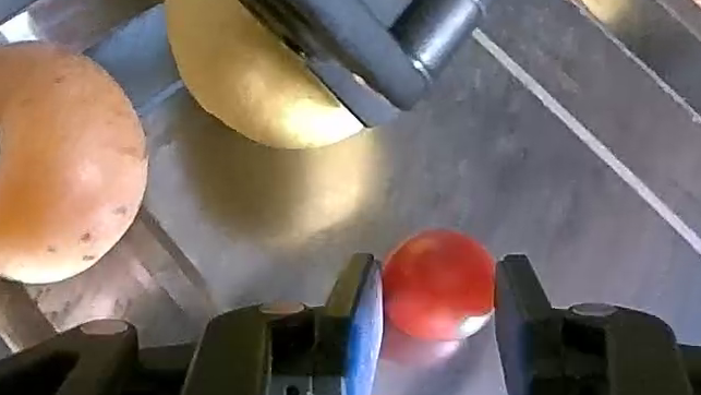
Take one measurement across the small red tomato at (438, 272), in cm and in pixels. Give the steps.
Physical span ≈ 2.4 cm
Endpoints: (436, 344), (440, 229)
Apparent span = √((440 − 436)² + (344 − 229)²) = 115 px
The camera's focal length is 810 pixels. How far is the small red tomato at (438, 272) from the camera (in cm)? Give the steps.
Depth = focal length × physical span / apparent span = 810 × 2.4 / 115 = 16.9 cm
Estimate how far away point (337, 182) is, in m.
0.186
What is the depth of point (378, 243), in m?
0.180
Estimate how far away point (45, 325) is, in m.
0.148
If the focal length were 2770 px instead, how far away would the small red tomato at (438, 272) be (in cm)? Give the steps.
Depth = focal length × physical span / apparent span = 2770 × 2.4 / 115 = 57.8 cm
